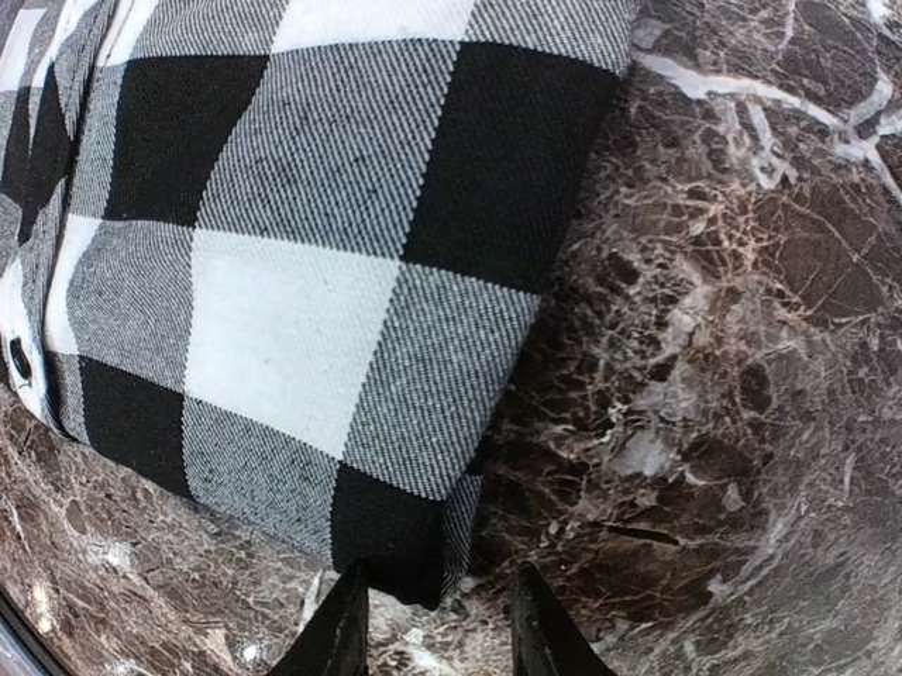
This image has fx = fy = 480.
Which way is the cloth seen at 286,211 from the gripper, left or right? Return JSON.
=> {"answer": "left"}
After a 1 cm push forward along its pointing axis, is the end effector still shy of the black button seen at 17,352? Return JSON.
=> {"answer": true}
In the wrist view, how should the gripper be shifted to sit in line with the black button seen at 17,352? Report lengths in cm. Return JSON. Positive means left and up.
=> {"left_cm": 12.1, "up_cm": 3.9}
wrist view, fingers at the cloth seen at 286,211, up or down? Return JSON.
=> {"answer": "up"}
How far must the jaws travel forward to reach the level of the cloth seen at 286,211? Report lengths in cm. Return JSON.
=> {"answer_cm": 1.7}
